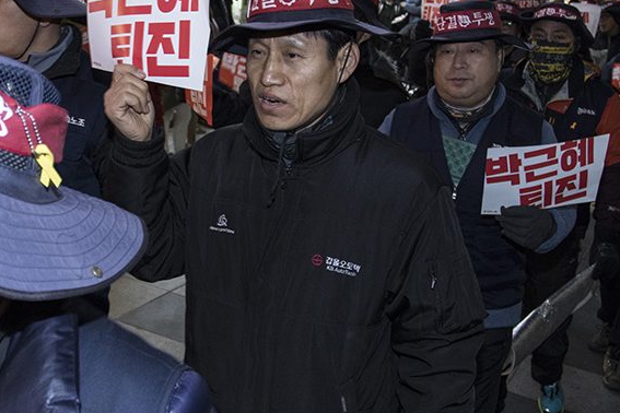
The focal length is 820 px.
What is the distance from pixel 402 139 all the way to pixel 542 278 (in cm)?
172

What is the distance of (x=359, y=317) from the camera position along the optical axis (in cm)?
241

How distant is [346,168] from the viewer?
248 cm

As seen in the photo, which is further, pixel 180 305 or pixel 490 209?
pixel 180 305

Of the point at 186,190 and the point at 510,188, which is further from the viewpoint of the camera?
the point at 510,188

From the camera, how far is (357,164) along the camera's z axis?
98.1 inches

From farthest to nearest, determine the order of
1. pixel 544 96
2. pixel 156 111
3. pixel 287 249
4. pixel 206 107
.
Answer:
pixel 544 96 → pixel 206 107 → pixel 156 111 → pixel 287 249

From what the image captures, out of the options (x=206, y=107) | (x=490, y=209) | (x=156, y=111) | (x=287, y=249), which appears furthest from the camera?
(x=206, y=107)

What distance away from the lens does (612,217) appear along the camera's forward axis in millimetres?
5173

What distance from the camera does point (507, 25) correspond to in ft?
27.2

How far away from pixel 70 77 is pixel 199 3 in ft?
3.22

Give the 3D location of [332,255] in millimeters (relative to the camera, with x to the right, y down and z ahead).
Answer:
(65, 142, 2411)

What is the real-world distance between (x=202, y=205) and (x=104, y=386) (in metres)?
1.30

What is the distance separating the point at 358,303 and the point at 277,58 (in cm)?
84

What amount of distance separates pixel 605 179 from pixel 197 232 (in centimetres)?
330

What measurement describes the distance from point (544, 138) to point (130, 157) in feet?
6.97

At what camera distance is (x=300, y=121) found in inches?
101

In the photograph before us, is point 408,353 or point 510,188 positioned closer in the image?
point 408,353

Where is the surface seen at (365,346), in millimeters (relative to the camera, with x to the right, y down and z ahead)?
(161, 412, 2432)

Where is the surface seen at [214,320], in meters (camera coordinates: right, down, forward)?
(-0.29, 0.35, 2.50)

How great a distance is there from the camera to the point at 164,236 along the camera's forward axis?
2.63m

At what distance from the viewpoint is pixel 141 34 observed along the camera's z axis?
3.03 metres

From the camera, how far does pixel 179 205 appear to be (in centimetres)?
268
